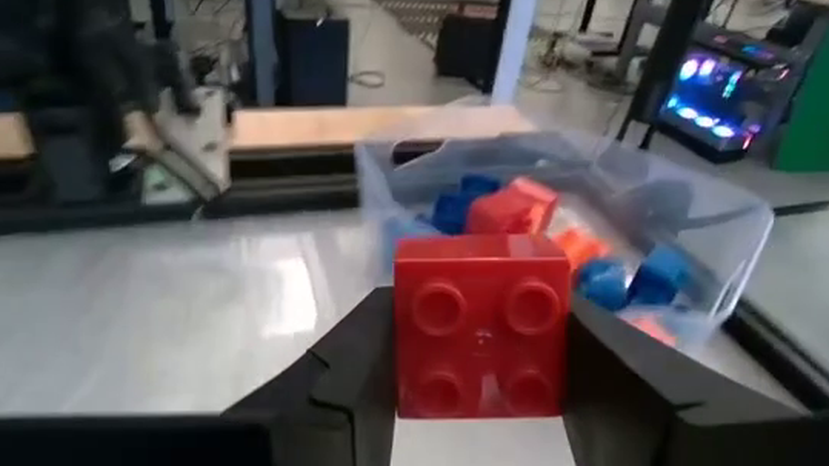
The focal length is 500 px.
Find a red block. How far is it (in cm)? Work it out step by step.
Position in the image: (480, 326)
Opposite edges: (396, 325), (566, 325)
Size in the image = 566 - 396 = 170 px
Actual size ≈ 3.0 cm
Distance = focal length · actual size / size in the image = 500 · 3.0 / 170 = 8.8 cm
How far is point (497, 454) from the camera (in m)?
0.222
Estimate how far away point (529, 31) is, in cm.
217.8
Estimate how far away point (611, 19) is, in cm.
375.2
